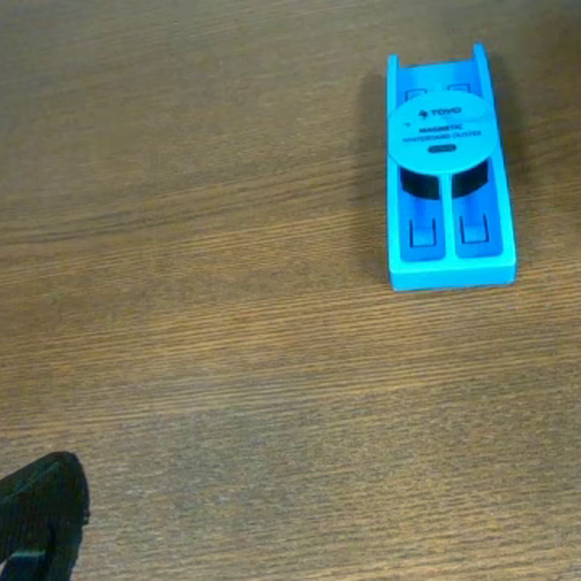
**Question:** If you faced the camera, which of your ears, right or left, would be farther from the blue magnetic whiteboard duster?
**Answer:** Right.

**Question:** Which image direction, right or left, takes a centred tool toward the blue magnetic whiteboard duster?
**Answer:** Right.

